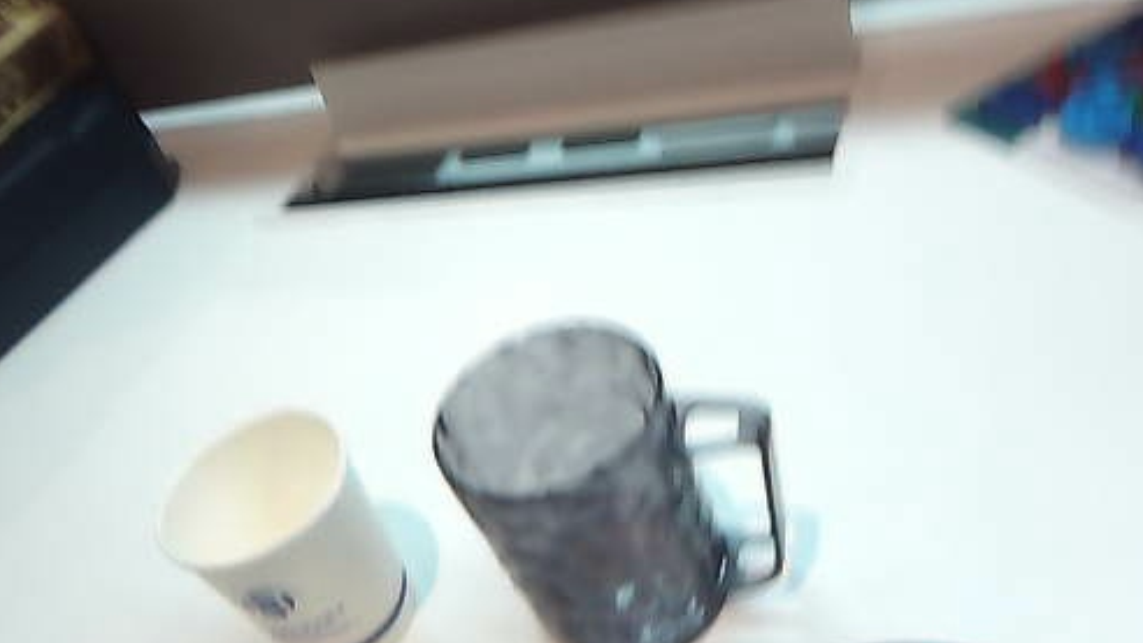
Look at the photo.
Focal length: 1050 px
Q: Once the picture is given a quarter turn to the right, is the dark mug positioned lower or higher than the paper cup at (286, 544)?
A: lower
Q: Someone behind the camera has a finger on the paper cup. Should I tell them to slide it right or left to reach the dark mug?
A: right
